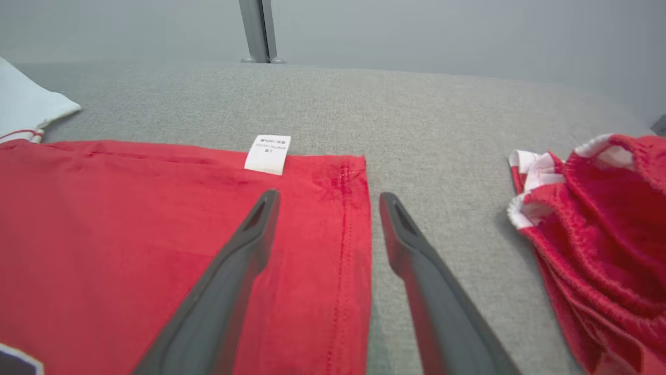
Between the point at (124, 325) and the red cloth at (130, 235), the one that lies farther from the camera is the red cloth at (130, 235).
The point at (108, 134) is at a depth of 20.6 cm.
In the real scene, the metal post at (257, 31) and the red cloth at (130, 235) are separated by 54.7 cm, point to point.
